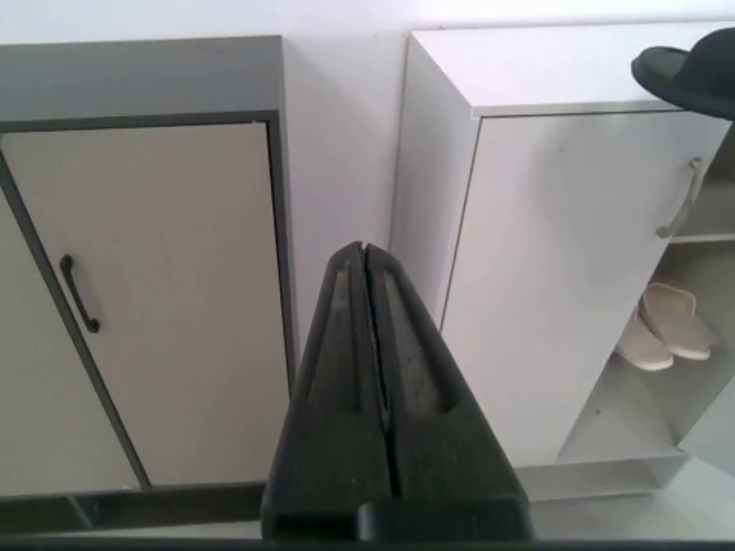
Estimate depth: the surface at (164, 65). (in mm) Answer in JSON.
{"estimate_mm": 510}
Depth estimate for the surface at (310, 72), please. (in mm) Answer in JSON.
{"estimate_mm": 657}
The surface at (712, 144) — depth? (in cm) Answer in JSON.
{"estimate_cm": 49.4}
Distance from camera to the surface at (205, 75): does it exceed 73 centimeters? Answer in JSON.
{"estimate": false}
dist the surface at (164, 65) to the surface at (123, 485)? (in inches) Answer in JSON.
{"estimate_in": 24.4}
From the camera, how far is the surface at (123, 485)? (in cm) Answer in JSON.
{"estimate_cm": 75.2}
